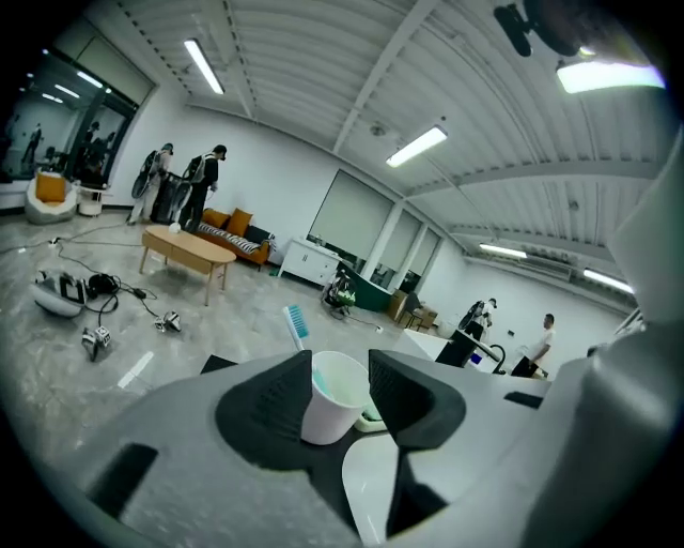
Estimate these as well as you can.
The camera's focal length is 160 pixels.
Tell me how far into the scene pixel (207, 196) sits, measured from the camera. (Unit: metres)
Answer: Approx. 2.61 m
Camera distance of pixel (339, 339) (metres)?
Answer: Approx. 1.85 m
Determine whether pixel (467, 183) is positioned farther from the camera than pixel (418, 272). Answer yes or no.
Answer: No
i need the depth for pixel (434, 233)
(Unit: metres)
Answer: Approx. 4.20 m
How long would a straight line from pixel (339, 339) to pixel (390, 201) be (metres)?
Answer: Approx. 3.45 m
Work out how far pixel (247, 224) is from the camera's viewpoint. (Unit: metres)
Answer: Approx. 2.87 m
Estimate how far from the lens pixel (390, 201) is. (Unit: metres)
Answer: Approx. 3.75 m
